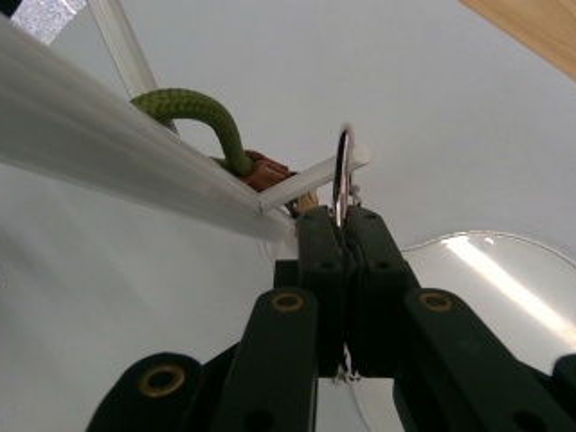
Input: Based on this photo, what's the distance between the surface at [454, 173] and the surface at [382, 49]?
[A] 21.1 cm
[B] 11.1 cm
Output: [B] 11.1 cm
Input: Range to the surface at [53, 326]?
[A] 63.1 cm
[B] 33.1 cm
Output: [B] 33.1 cm
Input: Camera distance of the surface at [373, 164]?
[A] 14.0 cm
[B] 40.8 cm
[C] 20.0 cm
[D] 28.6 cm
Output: [D] 28.6 cm
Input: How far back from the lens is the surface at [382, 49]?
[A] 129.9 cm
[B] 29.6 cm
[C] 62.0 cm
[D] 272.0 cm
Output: [B] 29.6 cm
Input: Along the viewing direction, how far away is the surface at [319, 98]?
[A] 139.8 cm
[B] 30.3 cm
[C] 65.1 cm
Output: [B] 30.3 cm
